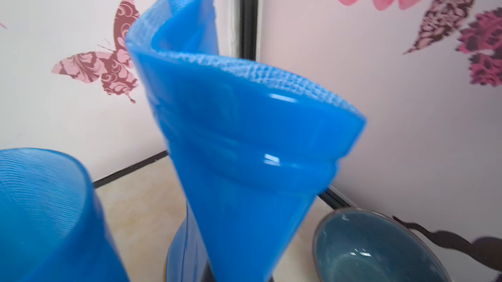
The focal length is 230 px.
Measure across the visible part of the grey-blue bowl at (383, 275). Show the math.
Actual size ≈ 14.2 cm
Edge pixels: (315, 266), (442, 266)
Apparent size = 442 - 315 = 127 px
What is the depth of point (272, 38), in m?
0.538
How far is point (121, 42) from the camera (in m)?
0.429
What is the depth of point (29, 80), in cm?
37.0
